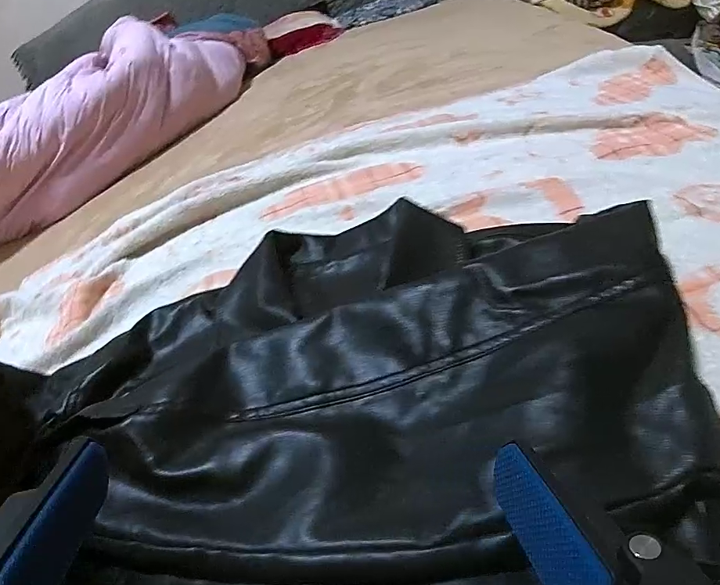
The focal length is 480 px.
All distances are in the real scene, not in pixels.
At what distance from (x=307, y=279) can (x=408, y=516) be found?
0.215 m

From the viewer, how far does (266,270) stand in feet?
1.204

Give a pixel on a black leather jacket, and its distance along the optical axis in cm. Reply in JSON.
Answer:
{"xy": [408, 424], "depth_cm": 22.6}

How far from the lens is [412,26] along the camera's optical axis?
1.224m

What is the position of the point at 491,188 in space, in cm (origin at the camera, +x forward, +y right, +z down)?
(41.4, 11.9, -9.4)

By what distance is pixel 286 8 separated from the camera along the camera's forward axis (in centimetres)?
164.3

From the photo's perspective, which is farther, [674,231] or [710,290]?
[674,231]

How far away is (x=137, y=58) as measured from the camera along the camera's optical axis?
896 mm

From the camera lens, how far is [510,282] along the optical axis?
0.261m

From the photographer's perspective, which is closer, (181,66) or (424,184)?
(424,184)

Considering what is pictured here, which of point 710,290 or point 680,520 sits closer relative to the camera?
point 680,520

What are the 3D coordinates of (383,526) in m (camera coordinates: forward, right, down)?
(0.192, 0.012, 0.102)

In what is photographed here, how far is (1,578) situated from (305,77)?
1201mm

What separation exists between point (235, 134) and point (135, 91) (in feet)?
0.937

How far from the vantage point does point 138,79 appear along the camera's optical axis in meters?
0.897

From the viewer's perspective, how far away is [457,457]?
0.209 m

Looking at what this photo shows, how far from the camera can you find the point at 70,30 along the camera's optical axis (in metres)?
1.628

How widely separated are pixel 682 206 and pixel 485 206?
0.169m
